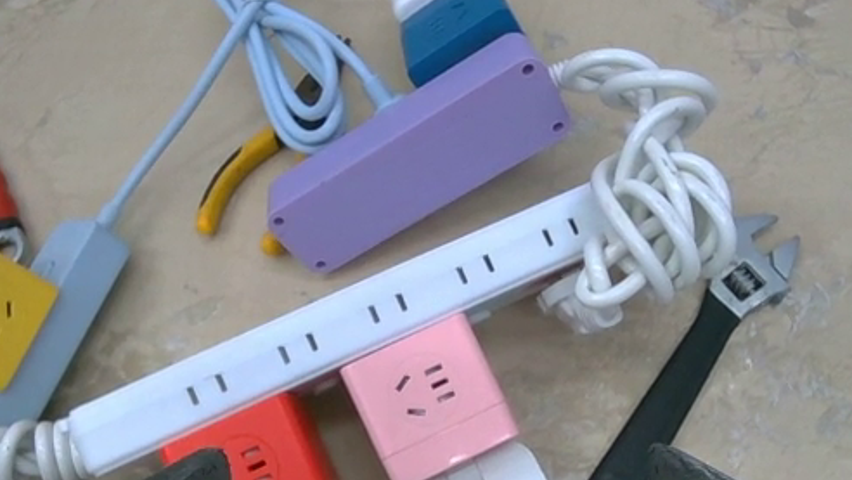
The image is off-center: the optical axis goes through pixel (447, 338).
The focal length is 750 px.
Estimate the position of the white power strip with respect to the gripper's fingertips: three numbers x, y, z in centimeters, camera axes x right, y down, z forward. Answer: (1.0, -5.3, 18.0)
Starting at the gripper's fingertips, how far do you go along each camera axis (x right, y down, z forward) to get to the plug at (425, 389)? Answer in centimeters as x, y, z. Answer: (-0.7, -0.4, 17.3)
